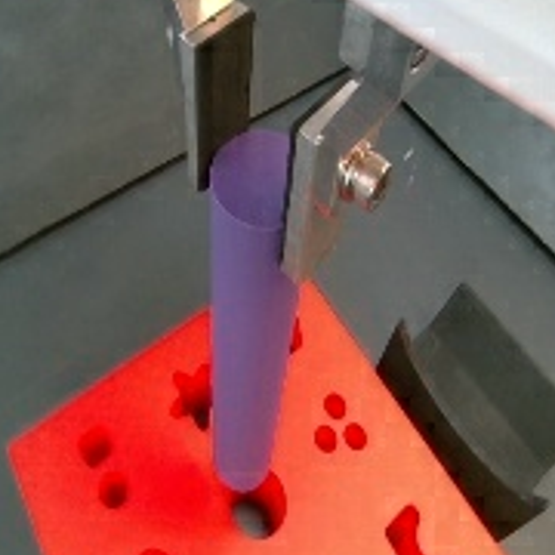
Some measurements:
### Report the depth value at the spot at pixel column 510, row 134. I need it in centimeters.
50.8 cm

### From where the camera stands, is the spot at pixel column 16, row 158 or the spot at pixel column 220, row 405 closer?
The spot at pixel column 220, row 405

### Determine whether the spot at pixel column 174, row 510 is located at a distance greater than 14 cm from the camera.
Yes

